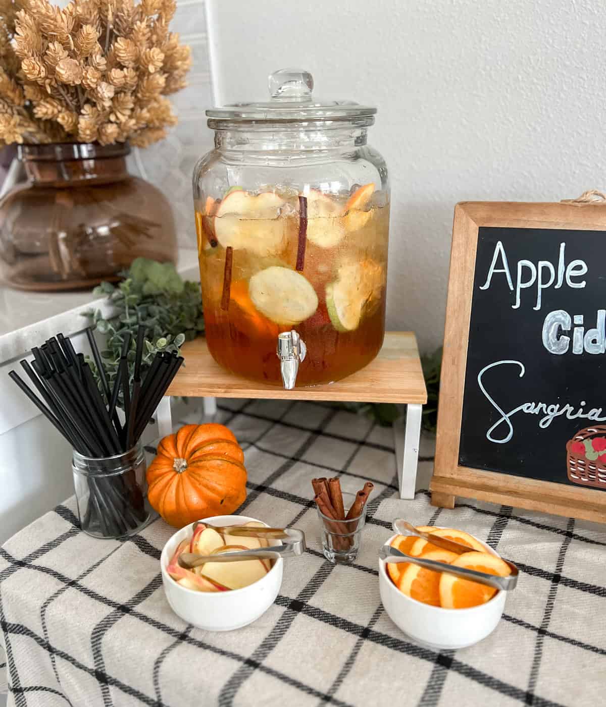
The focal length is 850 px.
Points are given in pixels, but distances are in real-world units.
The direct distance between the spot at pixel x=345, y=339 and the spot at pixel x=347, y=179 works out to 16.7 centimetres.
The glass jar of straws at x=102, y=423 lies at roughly 86.4 centimetres from the camera.
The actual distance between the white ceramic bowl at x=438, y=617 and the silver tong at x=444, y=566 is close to 4.5 centimetres.
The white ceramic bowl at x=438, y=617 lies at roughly 73.0 centimetres from the camera.
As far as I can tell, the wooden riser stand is 93.2 centimetres from the camera.
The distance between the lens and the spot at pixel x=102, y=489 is 88.3 centimetres.
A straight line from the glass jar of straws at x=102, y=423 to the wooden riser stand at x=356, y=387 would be 27.2 centimetres long.
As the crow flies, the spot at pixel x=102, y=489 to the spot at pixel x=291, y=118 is 42.2 centimetres.
